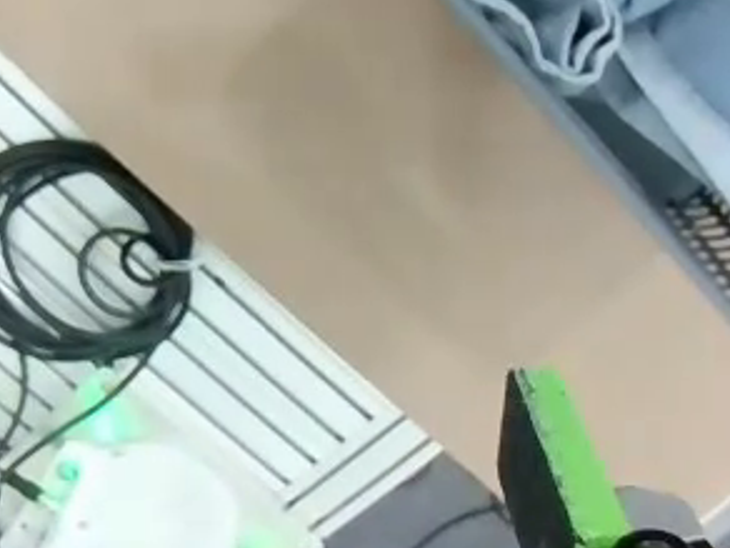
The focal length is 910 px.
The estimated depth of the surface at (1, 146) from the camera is 0.602 m.
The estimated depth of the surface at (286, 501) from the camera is 0.723 m.
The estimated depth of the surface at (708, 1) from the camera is 0.327 m.
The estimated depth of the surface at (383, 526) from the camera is 1.666 m.
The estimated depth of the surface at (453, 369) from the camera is 0.515 m.
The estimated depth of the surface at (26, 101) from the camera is 0.589 m.
